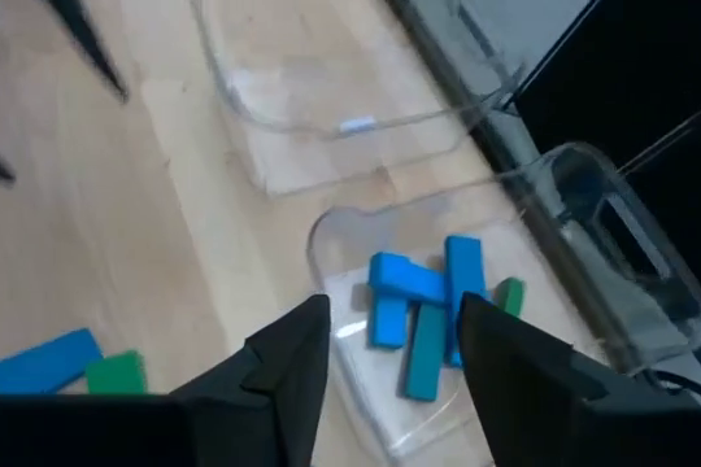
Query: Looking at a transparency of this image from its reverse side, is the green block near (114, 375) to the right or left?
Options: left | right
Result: right
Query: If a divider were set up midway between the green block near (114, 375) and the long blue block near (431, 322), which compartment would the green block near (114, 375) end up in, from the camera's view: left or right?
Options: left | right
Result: left
